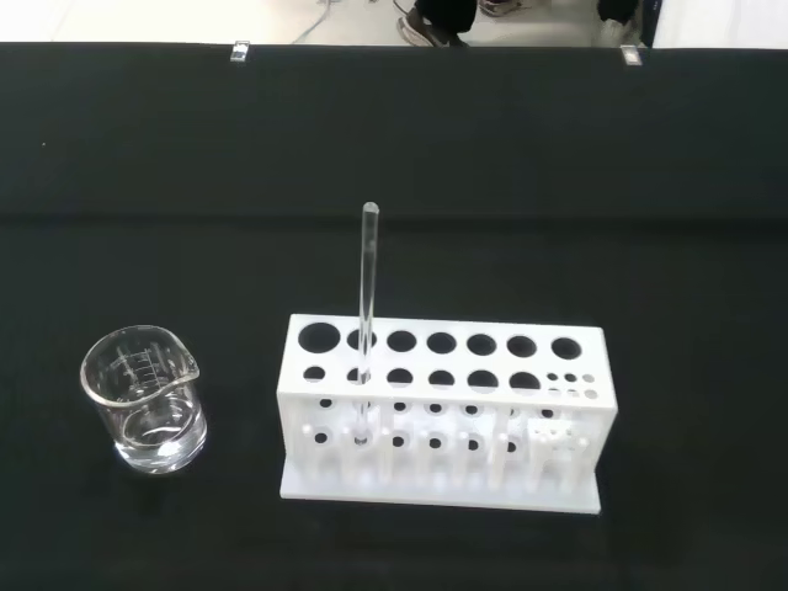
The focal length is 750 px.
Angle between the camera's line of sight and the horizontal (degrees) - 47°
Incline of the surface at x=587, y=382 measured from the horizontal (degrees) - 0°
